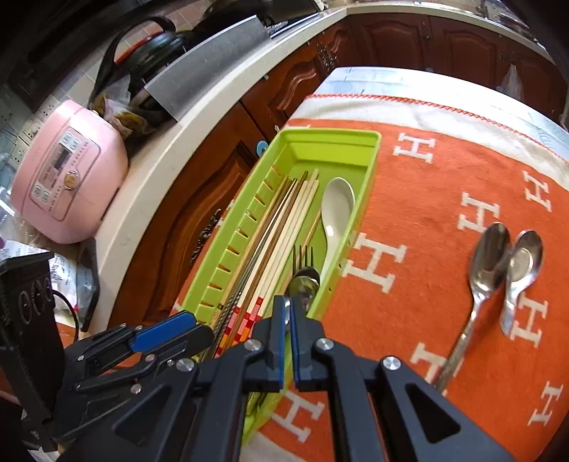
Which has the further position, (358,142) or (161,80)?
(161,80)

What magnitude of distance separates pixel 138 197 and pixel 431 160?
35.5cm

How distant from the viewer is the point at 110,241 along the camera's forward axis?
8.56 inches

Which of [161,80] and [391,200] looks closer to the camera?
[391,200]

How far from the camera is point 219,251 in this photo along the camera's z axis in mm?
205

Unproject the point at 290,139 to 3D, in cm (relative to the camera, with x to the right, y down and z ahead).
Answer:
(0.5, -12.5, 23.8)

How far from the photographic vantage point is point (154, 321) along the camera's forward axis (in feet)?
1.033

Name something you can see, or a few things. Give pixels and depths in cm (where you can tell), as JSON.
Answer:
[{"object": "fork", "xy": [300, 264], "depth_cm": 19.8}, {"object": "green tray", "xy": [330, 135], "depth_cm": 20.5}, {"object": "pink rice cooker", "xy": [67, 170]}]

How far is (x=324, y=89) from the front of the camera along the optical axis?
1.064 feet

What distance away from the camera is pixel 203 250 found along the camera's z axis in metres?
0.273

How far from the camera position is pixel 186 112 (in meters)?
0.289

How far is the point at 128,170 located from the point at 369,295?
433 mm

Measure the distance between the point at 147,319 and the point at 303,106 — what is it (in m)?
0.448

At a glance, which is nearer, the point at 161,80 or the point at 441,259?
the point at 441,259

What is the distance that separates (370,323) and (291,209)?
0.448ft

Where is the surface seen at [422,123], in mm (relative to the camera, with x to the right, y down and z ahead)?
(178, -158, 208)

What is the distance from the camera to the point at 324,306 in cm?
16.3

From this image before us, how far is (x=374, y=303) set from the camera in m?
0.163
